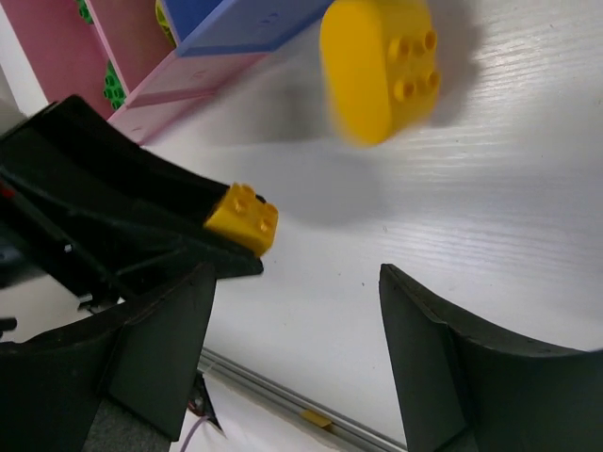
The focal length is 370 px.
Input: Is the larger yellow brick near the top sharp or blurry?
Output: Blurry
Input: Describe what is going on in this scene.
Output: A black gripper on the left holds a small yellow studded brick above a pale, scuffed tabletop, and a larger rounded yellow brick is near the top. Pink and blue bins with some green and yellow pieces are at the upper left. The dark fingers of the camera's own gripper show at the bottom.
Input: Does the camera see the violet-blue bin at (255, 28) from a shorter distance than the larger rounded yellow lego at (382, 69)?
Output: no
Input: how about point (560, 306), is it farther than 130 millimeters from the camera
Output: yes
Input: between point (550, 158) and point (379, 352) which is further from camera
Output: point (379, 352)
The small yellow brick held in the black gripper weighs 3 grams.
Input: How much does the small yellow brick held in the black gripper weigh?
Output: 3 grams
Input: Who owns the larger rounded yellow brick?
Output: I can't tell who owns it from the photo.
